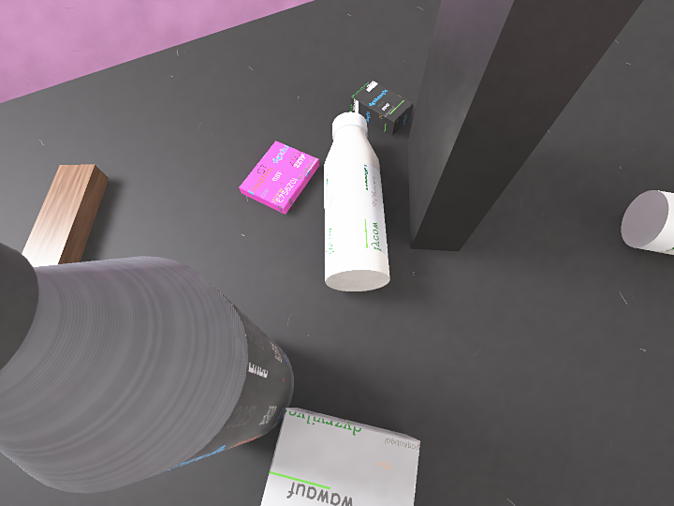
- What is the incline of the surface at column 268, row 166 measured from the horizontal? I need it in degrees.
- ~0 degrees
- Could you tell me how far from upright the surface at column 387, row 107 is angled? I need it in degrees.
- ~90 degrees
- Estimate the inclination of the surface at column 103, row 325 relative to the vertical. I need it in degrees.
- ~27 degrees
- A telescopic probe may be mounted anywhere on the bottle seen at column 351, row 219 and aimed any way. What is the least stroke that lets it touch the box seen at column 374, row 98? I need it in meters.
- ~0.02 m
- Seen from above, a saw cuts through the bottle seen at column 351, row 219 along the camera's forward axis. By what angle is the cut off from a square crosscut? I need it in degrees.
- ~89 degrees
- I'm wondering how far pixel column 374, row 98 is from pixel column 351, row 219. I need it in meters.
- ~0.15 m
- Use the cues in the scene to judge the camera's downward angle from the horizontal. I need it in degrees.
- ~65 degrees
